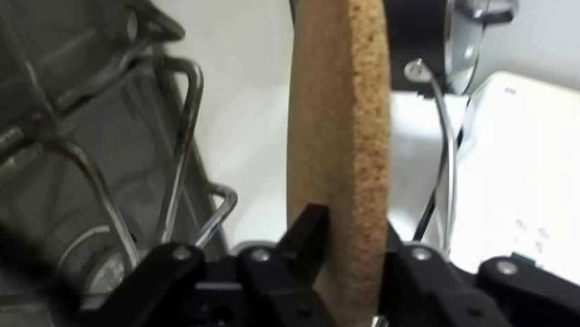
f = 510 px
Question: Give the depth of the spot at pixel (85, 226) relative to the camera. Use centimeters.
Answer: Approximately 29.3 cm

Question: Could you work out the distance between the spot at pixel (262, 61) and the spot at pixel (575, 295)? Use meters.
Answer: Approximately 0.350 m

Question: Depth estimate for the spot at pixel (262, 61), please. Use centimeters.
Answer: Approximately 43.4 cm

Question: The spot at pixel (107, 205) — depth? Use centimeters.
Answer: Approximately 25.5 cm

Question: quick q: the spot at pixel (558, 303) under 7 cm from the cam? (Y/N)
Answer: N

